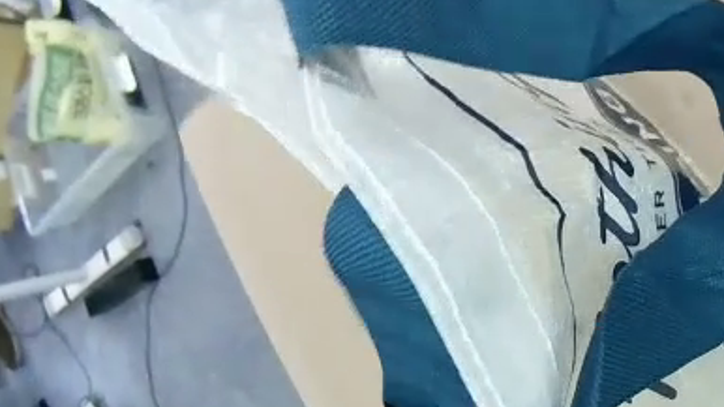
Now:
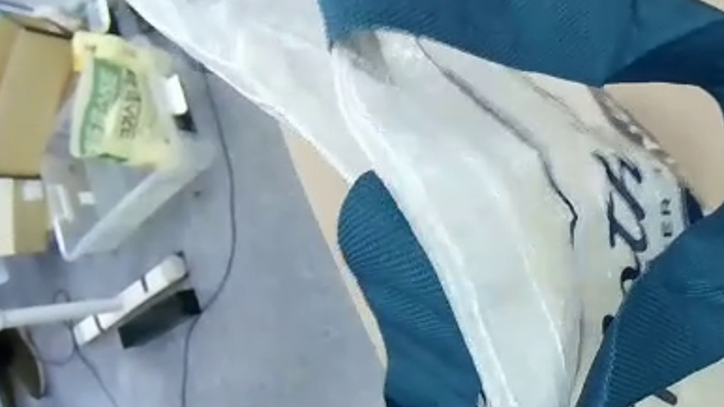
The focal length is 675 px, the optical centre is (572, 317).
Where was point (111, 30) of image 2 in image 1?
[62, 14]
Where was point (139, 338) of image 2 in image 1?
[104, 306]
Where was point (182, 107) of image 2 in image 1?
[132, 85]
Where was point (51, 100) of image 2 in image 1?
[9, 81]
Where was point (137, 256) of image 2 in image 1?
[97, 227]
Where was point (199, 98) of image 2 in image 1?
[148, 75]
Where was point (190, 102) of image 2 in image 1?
[139, 79]
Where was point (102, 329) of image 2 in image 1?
[69, 299]
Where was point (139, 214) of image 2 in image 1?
[98, 188]
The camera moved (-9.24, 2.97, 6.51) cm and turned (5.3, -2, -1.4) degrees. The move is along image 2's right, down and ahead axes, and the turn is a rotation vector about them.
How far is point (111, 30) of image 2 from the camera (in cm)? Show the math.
Same point in image 1: (62, 14)
Lens distortion: too large to triangulate
Depth by eye ≈ 142.5 cm
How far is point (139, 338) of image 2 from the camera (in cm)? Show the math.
Same point in image 1: (104, 306)
Lens distortion: too large to triangulate
Depth by eye ≈ 152.3 cm
